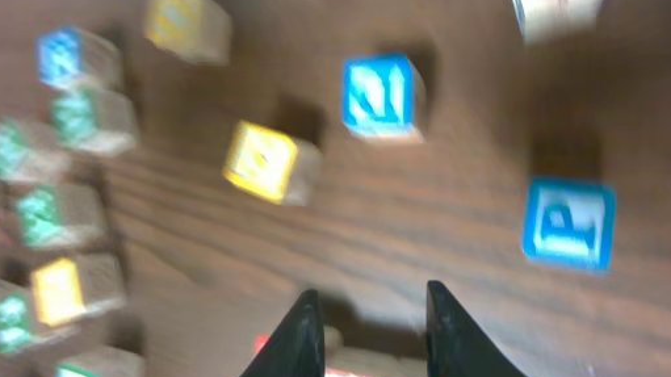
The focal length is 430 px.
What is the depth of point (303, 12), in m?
0.240
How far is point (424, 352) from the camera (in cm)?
19.9
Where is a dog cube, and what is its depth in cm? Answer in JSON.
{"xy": [273, 164], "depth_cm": 20.2}
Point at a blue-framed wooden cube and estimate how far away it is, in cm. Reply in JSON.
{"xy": [78, 55], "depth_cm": 25.7}
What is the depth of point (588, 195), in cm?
15.6
